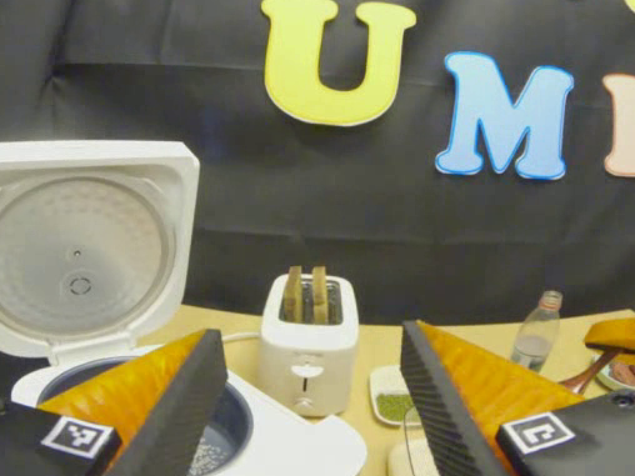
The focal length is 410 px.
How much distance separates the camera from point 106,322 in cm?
40.8

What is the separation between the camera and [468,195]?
0.913 m

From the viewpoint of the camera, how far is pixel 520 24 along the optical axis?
77.3 cm

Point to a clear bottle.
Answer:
(536, 330)

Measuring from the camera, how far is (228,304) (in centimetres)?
99.7

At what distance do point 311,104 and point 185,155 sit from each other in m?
0.534

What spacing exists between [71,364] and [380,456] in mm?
424

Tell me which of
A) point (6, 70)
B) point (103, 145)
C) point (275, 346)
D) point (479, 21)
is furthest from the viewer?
point (479, 21)

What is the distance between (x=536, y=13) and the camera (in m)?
0.760

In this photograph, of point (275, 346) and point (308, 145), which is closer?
point (275, 346)

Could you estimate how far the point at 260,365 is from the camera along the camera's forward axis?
54.2cm

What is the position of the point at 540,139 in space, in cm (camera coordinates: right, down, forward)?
(56.8, -25.6, 86.6)

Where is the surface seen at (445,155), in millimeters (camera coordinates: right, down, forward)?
(302, -210, 881)

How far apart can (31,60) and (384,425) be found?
1.110m

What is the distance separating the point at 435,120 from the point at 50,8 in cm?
101.3

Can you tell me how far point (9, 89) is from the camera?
64.3 centimetres

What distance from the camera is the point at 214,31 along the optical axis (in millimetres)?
774

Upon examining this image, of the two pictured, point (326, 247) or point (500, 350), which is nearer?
point (500, 350)

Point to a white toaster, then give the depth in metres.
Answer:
[311,344], 0.515 metres
